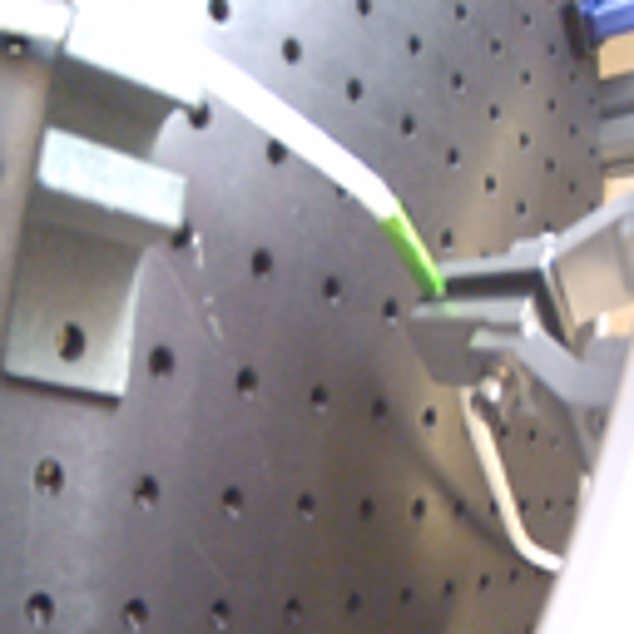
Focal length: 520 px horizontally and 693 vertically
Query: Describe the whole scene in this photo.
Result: A grey gripper at the right meets the green section of a white cable that runs from a pale metal fixture at the upper left. Behind them is a grey metal board with rows of round holes. A pale cable also hangs below the gripper, and a bit of something blue shows in the top right corner.
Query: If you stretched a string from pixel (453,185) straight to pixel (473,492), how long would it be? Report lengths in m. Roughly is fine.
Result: Approximately 0.09 m.
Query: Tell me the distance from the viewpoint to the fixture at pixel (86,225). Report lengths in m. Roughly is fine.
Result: Approximately 0.10 m.
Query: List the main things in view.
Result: Perforated metal board, metal fixture, white and green cable, grey gripper, blue object
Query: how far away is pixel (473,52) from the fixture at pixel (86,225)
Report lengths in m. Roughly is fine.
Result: Approximately 0.16 m.
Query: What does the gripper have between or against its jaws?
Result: The green section of a white cable
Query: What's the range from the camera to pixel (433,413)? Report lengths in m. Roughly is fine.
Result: Approximately 0.19 m.
